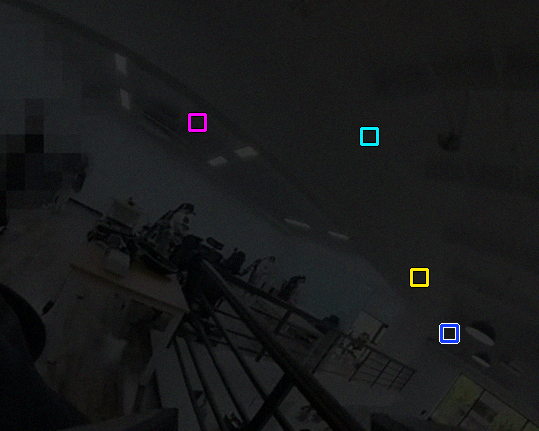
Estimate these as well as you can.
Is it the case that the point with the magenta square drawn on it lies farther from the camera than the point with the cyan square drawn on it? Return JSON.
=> {"value": true}
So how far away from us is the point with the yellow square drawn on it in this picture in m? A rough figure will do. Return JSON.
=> {"value_m": 4.3}
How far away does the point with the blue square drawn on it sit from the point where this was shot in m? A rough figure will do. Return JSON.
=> {"value_m": 4.6}
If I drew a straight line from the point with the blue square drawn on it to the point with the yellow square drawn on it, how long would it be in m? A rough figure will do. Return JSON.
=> {"value_m": 2.1}
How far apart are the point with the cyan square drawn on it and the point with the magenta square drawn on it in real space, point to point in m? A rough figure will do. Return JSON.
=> {"value_m": 4.5}
